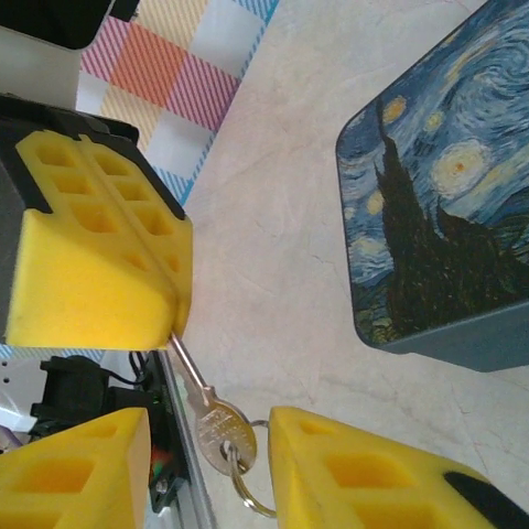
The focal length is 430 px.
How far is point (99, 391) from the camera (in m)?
0.47
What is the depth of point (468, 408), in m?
0.21
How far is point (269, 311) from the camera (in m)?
0.38
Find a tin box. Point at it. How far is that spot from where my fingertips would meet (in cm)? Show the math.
Where the fingertips would meet: at (207, 429), depth ≈ 9.3 cm
Tin box: at (449, 209), depth ≈ 16.4 cm
Ahead = object depth − fingertip depth = 16.4 − 9.3 = 7.1 cm
Right of the fingertips ≈ 9.3 cm
Down from the fingertips ≈ -5.7 cm
Straight-line distance = √(ahead² + right² + down²) = √(7.1² + 9.3² + (-5.7)²) = 13.0 cm
